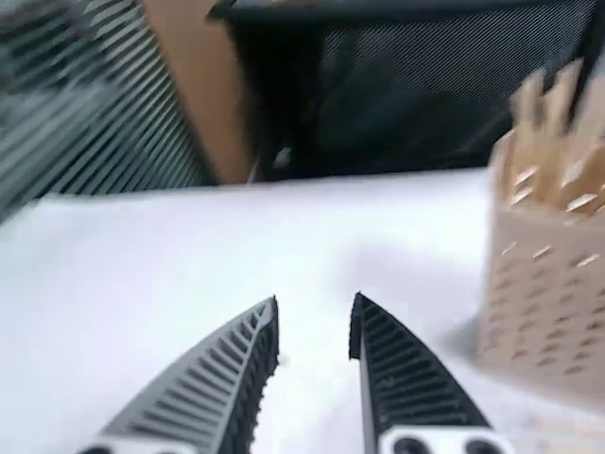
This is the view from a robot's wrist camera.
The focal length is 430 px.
I need to know which is nearer the camera, the spot at (460, 257) or the spot at (434, 382). Tell me briefly.
The spot at (434, 382) is nearer the lens.
How far off is the spot at (309, 229) from whoever took this picture in cm? Tell me briefly.
40.1 cm or so.
What is the true 3D distance from the spot at (243, 330) to the spot at (309, 229) in cm? Tell me briefly.
~29.2 cm
